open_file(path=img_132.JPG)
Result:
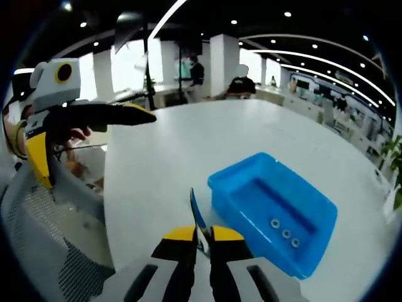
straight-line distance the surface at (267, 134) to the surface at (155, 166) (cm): 35.7
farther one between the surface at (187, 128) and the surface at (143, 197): surface at (187, 128)
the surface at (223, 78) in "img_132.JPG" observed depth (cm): 322.3
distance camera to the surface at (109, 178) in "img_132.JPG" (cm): 23.4
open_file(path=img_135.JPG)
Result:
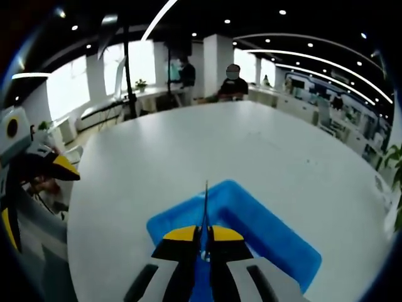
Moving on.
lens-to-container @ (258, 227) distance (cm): 13.9
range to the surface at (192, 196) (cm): 22.1
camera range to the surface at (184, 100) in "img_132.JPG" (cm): 213.8
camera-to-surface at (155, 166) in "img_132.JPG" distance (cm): 26.9
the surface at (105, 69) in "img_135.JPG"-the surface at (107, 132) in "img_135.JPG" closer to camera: surface at (107, 132) in "img_135.JPG"
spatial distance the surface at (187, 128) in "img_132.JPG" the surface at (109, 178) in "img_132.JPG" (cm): 28.8
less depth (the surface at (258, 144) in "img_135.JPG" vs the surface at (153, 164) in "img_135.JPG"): surface at (153, 164) in "img_135.JPG"
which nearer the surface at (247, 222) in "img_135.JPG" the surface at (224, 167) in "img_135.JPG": surface at (247, 222) in "img_135.JPG"
